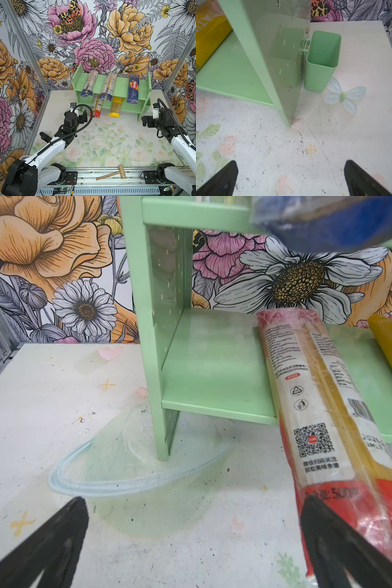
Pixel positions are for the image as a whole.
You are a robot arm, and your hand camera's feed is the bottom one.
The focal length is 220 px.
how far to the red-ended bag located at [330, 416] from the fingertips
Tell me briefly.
Around 13.2 cm, I'd say.
